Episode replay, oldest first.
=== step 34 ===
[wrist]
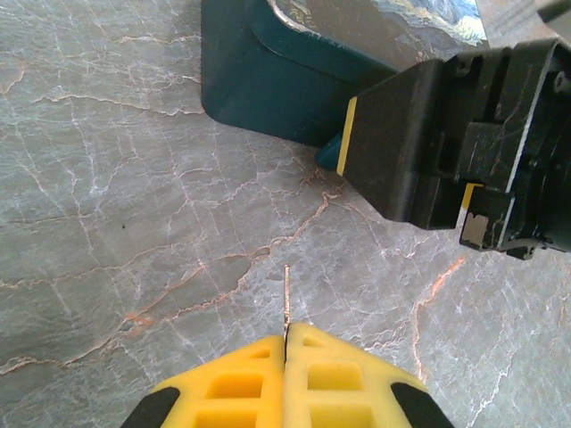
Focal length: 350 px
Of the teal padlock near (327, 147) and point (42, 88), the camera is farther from the teal padlock near (327, 147).
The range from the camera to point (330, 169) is 22 centimeters.
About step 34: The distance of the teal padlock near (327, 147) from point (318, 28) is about 8 centimeters.
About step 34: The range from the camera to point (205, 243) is 16 centimeters.
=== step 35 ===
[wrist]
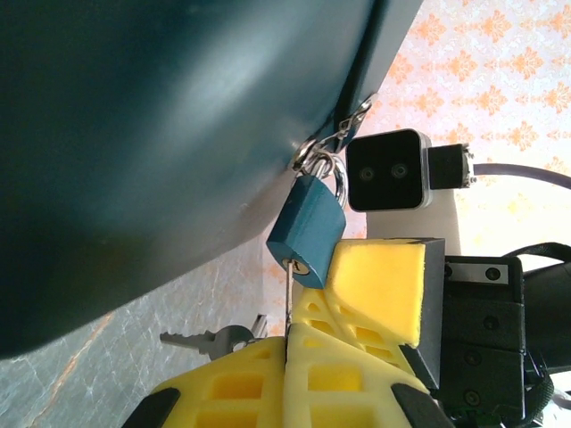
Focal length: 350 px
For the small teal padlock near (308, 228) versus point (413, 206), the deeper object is point (413, 206).
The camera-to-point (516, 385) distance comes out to 13 centimeters.
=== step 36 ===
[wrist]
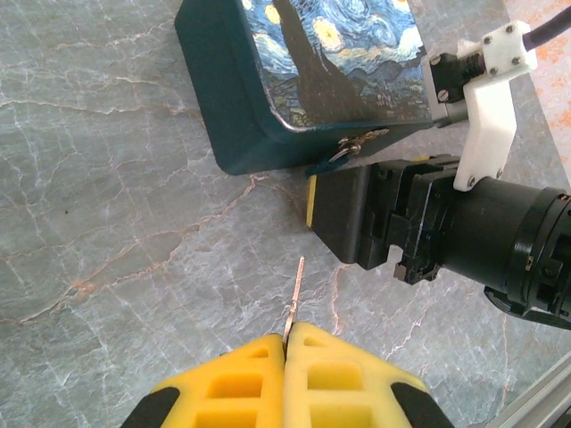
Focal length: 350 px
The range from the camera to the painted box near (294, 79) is 19 centimeters.
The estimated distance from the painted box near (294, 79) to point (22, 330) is 18 centimeters.
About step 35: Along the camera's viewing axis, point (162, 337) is 28 centimeters out.
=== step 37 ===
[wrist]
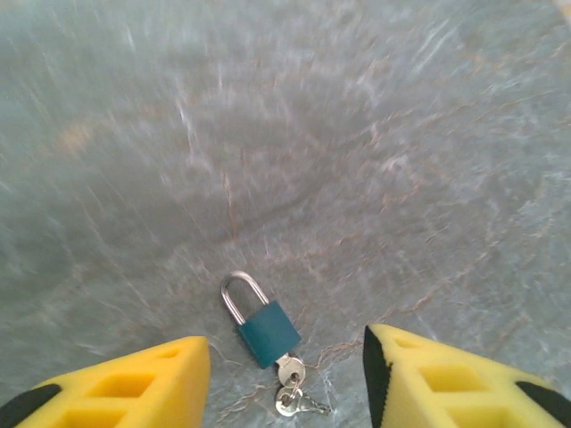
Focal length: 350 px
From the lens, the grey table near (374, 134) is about 26 centimeters away.
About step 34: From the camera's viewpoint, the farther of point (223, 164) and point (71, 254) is point (223, 164).
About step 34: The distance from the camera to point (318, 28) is 13 centimeters.
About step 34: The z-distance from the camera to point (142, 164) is 16 centimeters.
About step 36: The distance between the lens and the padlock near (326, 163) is 26 centimeters.
